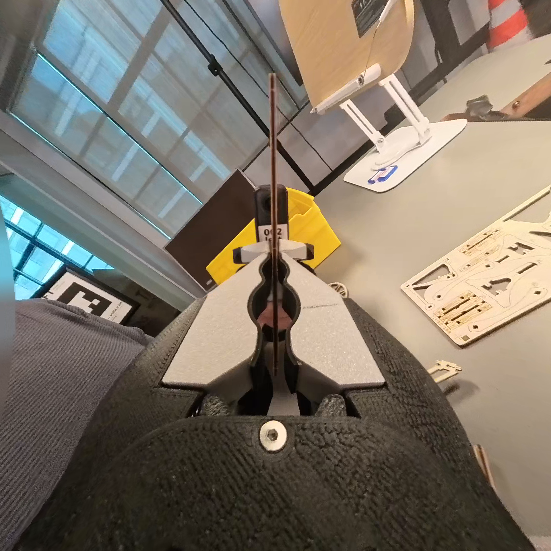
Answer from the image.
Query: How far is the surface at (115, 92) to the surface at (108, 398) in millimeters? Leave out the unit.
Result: 3373
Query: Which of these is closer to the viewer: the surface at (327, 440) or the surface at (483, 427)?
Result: surface at (327, 440)
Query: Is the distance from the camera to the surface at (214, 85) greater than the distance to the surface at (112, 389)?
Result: yes
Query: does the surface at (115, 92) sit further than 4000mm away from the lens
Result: no
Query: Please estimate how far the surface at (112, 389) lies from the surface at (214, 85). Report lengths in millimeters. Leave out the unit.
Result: 3021
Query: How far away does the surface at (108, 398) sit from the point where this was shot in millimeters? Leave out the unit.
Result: 61
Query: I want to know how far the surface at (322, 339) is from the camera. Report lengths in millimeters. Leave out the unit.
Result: 78
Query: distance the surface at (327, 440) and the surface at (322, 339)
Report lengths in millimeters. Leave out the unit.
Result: 32
